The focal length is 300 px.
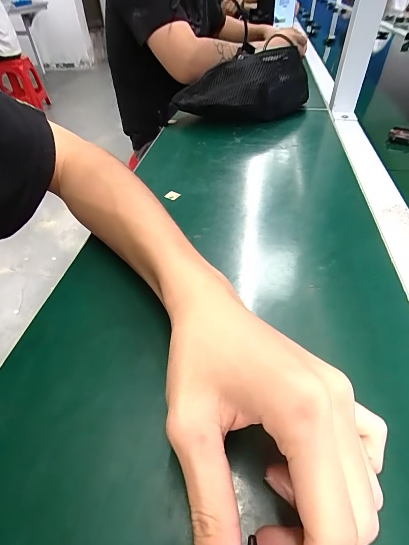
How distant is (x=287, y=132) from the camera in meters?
0.51

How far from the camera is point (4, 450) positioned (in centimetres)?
17.5

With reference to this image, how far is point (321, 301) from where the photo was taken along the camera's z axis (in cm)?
24.9

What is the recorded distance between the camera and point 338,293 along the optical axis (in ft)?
0.83

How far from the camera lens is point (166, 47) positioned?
30.84 inches

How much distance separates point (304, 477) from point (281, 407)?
0.083 feet

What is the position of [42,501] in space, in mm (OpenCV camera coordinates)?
(-84, 119, 157)

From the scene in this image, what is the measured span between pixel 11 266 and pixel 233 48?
4.220 feet

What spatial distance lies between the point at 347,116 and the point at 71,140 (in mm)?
452

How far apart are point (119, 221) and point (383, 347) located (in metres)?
0.22

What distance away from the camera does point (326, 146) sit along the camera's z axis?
1.520 ft

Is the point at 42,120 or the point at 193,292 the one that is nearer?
the point at 193,292

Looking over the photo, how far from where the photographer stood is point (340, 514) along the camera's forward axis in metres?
0.11

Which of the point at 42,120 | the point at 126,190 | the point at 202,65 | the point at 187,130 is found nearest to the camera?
the point at 126,190

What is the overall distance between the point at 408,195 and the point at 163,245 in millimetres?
526

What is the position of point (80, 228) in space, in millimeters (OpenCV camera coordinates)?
(-669, -236, 1626)

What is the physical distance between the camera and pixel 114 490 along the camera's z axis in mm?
159

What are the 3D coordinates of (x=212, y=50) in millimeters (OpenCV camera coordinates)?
(22, -630, 857)

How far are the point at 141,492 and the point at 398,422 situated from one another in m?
0.15

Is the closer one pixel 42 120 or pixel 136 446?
pixel 136 446

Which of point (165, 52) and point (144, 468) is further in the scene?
point (165, 52)

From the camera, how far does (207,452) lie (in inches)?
5.13

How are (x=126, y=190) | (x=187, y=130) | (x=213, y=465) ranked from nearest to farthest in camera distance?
(x=213, y=465) → (x=126, y=190) → (x=187, y=130)
